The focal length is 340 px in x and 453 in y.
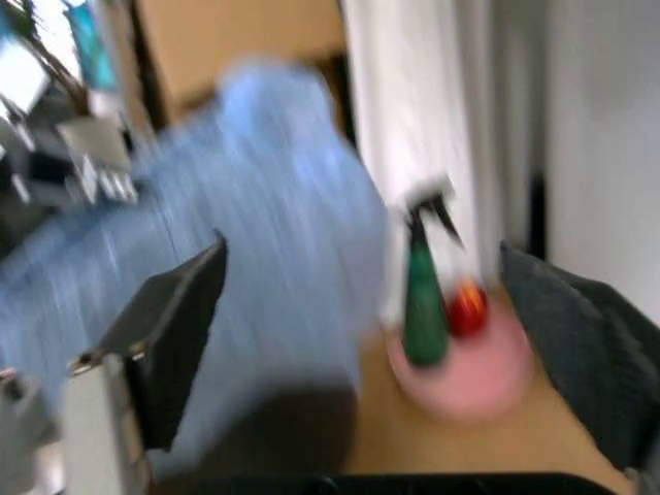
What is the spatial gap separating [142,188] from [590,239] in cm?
46.0

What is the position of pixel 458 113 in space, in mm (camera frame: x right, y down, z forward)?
(202, -158, 509)

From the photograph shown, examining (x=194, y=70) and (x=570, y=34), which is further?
(x=194, y=70)

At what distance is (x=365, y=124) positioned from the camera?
1.832 ft

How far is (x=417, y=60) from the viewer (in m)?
0.513

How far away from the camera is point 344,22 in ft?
1.992

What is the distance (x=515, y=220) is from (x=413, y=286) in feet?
1.051

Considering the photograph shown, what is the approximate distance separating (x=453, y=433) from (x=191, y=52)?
0.580 metres

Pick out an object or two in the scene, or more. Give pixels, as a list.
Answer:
- blue bag (259,207)

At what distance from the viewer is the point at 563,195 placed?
380mm

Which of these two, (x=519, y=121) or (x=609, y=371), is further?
(x=519, y=121)

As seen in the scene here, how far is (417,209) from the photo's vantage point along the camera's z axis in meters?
0.486

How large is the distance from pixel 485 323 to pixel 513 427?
0.138 meters

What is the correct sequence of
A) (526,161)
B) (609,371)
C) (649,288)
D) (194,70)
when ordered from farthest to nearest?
1. (526,161)
2. (194,70)
3. (649,288)
4. (609,371)

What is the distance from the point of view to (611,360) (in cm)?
7.6

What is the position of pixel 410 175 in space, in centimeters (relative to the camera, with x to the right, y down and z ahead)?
(14.6, -9.7, 57.7)

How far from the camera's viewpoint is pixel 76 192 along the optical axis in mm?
299

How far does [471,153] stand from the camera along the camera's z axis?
0.531 metres
